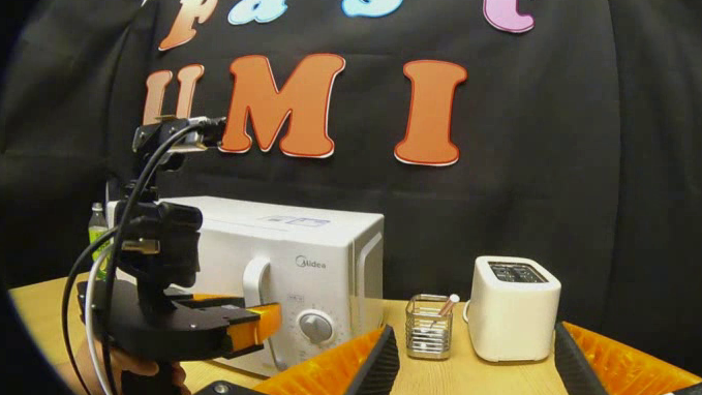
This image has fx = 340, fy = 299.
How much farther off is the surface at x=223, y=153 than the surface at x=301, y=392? 778 millimeters
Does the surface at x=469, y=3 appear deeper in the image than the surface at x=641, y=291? yes
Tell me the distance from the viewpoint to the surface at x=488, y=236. 754 millimeters
